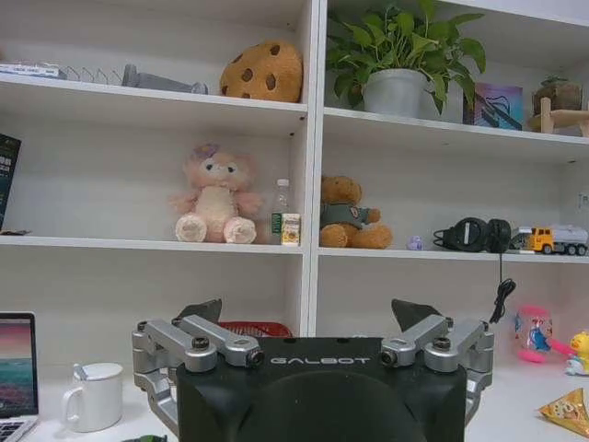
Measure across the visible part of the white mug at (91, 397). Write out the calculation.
True size ≈ 10.5 cm
Edge pixels: (63, 397), (122, 397)
Apparent size = 122 − 63 = 59 px
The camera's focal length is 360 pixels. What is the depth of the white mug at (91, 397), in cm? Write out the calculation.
Depth = focal length × true size ÷ apparent size = 360 × 10.5 ÷ 59 = 64.1 cm
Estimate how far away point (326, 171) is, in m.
1.130
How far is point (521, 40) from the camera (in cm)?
111.0
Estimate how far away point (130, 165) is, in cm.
101.8
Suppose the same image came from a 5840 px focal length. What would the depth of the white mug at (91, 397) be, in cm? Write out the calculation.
Depth = focal length × true size ÷ apparent size = 5840 × 10.5 ÷ 59 = 1039.3 cm
